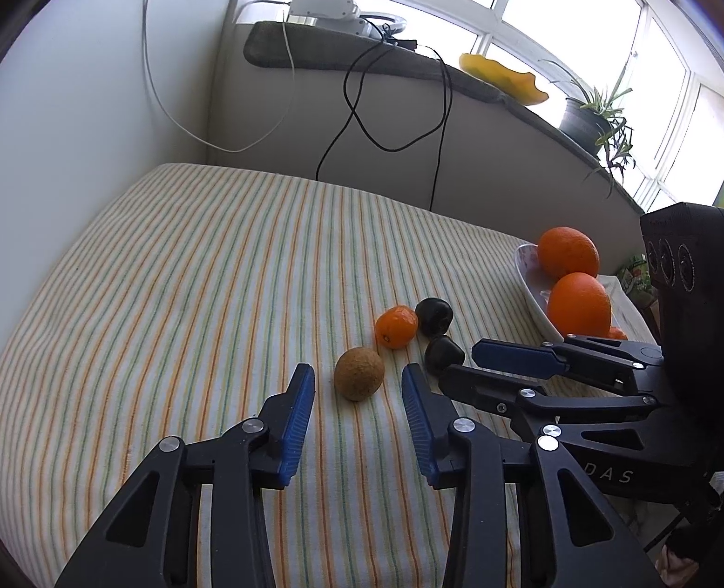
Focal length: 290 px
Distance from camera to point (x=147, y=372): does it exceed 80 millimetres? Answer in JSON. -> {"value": true}
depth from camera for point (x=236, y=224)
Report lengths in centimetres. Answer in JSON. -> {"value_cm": 21}
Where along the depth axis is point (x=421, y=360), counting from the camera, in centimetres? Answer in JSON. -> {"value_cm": 17}
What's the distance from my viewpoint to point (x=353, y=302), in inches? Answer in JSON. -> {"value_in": 7}
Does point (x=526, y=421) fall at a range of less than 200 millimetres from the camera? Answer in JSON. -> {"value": true}
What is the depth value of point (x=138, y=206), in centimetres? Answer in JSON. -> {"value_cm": 19}
